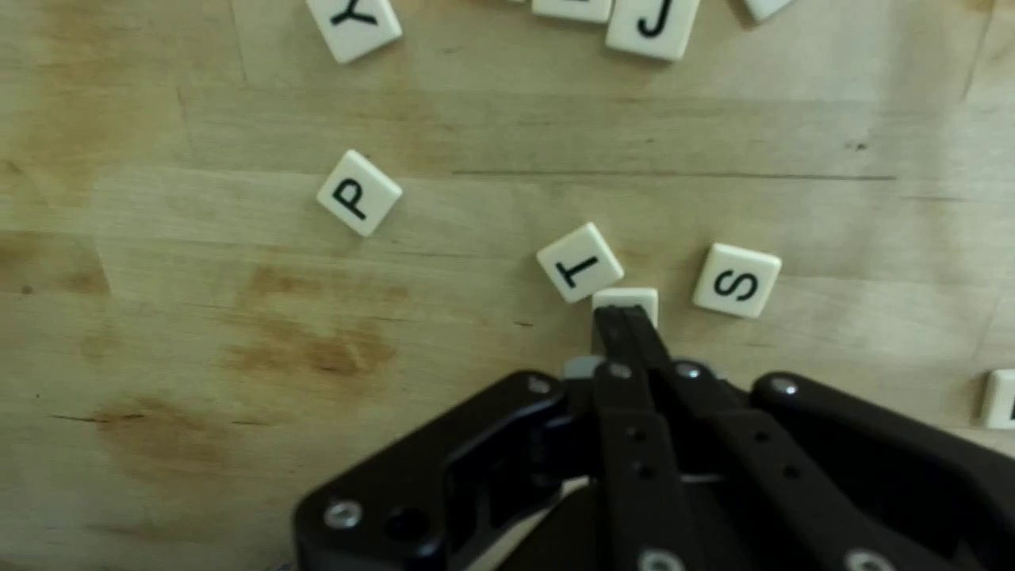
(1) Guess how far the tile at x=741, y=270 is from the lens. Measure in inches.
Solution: It's about 6.3 in away.
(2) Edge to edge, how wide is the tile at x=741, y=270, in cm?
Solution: 1.9 cm, roughly.
